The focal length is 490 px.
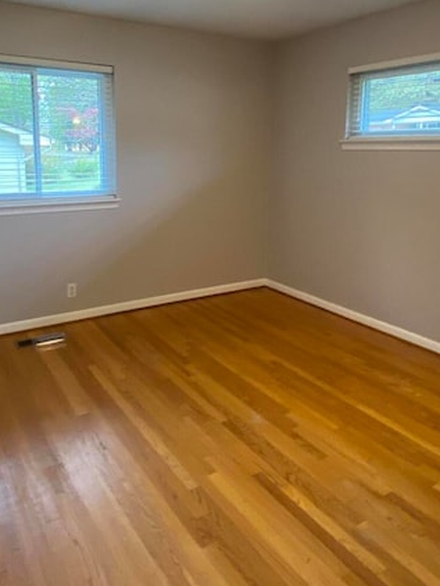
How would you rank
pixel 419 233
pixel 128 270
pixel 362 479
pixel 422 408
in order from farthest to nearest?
pixel 128 270 → pixel 419 233 → pixel 422 408 → pixel 362 479

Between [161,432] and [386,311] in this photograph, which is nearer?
[161,432]

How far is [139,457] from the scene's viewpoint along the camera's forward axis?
2377 millimetres

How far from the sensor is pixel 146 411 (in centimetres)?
274

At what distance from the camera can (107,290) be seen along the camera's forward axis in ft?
13.4

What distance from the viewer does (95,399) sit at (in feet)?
9.35

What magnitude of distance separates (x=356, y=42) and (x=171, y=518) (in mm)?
3421

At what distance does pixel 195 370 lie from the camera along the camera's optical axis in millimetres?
3226

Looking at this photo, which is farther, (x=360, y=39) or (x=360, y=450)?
(x=360, y=39)

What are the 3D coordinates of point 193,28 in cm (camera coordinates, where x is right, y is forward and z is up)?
(-22, 383, 223)

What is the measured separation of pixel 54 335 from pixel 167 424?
1.43 m

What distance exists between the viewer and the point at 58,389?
9.66 feet

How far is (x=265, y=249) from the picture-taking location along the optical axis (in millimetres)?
4943

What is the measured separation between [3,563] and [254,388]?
62.2 inches

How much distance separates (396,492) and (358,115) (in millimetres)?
2717

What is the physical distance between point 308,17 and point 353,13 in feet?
1.06

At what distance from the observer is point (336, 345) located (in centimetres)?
366

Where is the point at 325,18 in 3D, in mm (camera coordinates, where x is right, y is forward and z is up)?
(815, 3561, 2127)

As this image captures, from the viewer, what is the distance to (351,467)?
2.38 m

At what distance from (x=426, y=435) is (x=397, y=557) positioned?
0.84 m

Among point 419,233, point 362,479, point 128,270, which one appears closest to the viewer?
point 362,479

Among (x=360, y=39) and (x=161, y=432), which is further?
(x=360, y=39)

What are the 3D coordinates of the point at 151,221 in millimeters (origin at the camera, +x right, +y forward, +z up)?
(-588, 4139, 636)
